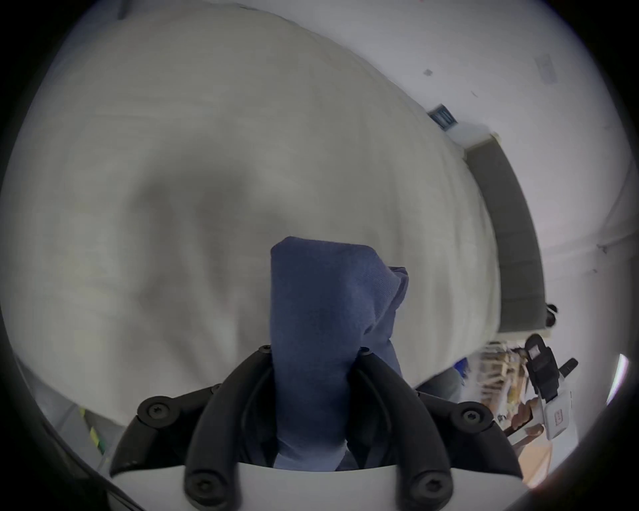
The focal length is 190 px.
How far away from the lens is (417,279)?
1.029 ft

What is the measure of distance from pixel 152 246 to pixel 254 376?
0.478ft

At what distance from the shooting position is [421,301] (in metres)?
0.314

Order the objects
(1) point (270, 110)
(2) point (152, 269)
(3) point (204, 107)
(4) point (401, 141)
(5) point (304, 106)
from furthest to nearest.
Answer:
(4) point (401, 141) → (5) point (304, 106) → (1) point (270, 110) → (3) point (204, 107) → (2) point (152, 269)

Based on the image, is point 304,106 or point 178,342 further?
point 304,106

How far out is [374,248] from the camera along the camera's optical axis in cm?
26.2

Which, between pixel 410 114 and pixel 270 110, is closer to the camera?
pixel 270 110

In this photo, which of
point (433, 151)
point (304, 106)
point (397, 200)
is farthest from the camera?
point (433, 151)

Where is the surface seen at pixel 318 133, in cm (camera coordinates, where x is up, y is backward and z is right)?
(18.4, -24.5, -0.2)

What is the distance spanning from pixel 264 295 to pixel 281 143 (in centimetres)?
18.5

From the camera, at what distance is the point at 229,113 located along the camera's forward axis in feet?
0.580

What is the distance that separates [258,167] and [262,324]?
166mm

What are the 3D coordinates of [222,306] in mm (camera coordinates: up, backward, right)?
(-45, -153, -87)

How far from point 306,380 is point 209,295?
11.9 cm

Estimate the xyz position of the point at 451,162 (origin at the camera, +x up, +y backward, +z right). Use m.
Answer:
(0.410, -0.632, 0.575)

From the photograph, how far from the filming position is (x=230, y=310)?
0.512 feet

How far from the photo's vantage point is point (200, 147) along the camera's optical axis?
15.6cm

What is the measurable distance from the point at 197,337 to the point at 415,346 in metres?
0.333

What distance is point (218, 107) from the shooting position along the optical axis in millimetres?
169

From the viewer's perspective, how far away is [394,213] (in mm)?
305

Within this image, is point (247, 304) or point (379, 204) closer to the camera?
point (247, 304)

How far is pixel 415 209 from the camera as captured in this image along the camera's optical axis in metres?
0.351

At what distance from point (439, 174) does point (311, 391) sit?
2.142 feet
